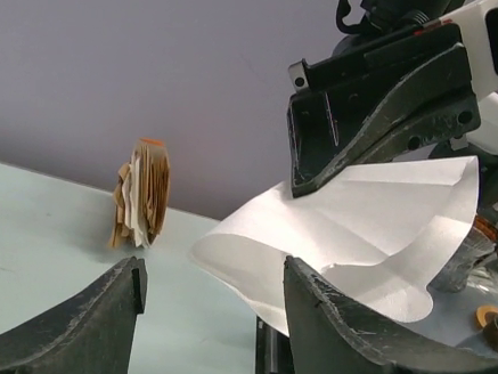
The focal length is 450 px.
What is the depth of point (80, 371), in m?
0.087
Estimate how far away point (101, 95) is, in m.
0.822
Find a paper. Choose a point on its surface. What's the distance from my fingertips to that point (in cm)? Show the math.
Where the fingertips would meet: at (210, 266), depth ≈ 14.9 cm
Paper: at (141, 189), depth ≈ 71.1 cm
Ahead = object depth − fingertip depth = 71.1 − 14.9 = 56.2 cm
Right of the fingertips ≈ -11.6 cm
Down from the fingertips ≈ -5.5 cm
Straight-line distance = √(ahead² + right² + down²) = √(56.2² + (-11.6)² + (-5.5)²) = 57.6 cm
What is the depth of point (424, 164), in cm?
19.7
